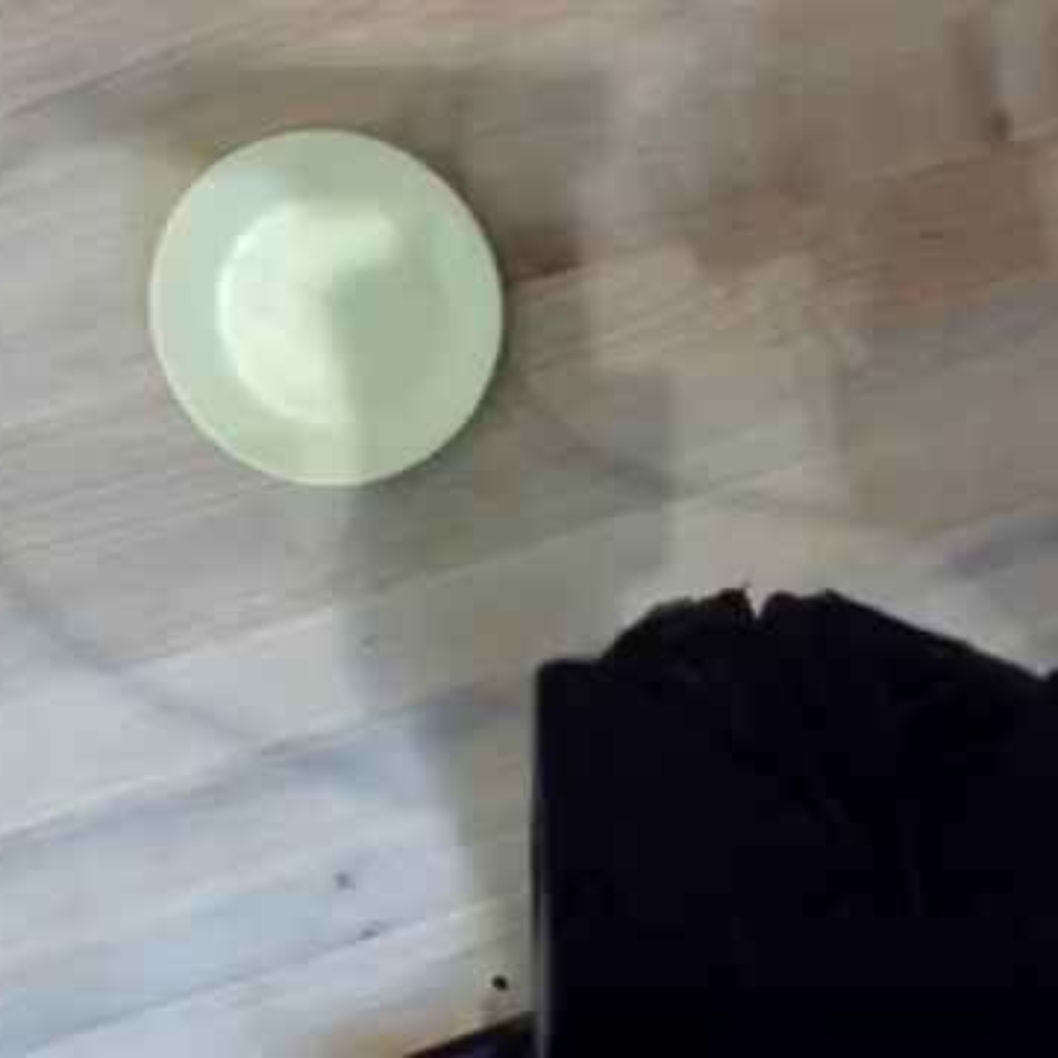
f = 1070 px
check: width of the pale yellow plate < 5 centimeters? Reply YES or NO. NO
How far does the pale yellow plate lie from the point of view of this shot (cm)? 35.5 centimeters
